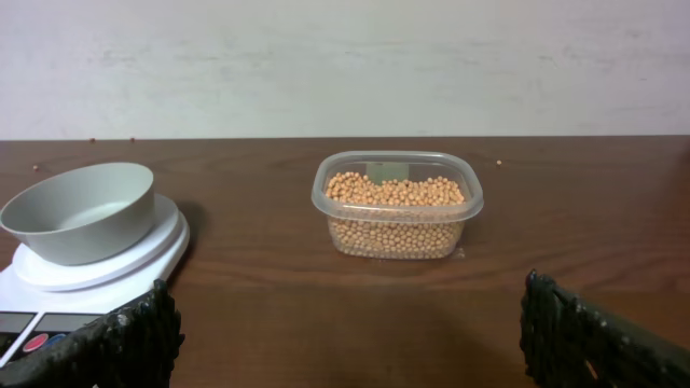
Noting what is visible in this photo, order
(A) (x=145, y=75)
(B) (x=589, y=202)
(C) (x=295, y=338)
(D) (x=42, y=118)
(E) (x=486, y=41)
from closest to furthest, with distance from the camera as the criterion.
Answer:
(C) (x=295, y=338), (B) (x=589, y=202), (E) (x=486, y=41), (A) (x=145, y=75), (D) (x=42, y=118)

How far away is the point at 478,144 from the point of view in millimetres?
584

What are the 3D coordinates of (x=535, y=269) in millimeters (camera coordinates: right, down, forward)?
(188, 75, 337)

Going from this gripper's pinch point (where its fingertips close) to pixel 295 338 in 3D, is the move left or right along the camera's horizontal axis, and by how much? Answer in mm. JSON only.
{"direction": "left", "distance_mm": 37}

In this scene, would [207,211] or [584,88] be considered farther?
[584,88]

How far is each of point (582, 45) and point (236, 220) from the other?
1.889ft

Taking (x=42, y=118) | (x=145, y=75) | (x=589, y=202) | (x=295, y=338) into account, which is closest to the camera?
(x=295, y=338)

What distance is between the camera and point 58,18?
0.532 metres

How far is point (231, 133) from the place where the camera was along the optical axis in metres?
0.623

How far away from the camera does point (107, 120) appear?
2.012 feet

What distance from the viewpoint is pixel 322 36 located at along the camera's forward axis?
0.539m

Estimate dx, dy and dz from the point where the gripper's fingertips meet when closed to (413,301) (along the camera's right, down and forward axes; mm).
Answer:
(64, 62, 215)

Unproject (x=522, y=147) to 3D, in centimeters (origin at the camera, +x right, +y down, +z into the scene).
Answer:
(29.9, -7.5, 57.6)

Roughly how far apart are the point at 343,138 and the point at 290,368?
426 millimetres

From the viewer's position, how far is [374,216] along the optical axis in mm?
306

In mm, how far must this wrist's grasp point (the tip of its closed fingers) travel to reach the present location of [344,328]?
209

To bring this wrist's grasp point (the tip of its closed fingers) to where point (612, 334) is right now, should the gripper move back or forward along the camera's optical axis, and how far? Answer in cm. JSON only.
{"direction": "back", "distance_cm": 3.2}

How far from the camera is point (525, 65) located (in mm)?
554

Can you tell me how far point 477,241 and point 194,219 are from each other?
12.99 inches

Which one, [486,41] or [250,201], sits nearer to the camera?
[250,201]

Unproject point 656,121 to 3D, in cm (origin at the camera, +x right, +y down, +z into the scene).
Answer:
(54.0, -12.2, 59.5)

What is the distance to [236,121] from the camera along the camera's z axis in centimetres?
61.2

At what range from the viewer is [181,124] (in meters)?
0.616

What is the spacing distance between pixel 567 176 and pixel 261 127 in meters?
0.486

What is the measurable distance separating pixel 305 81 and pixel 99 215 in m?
0.354

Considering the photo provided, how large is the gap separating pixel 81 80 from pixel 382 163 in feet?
1.760

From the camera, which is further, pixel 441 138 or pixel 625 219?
pixel 441 138
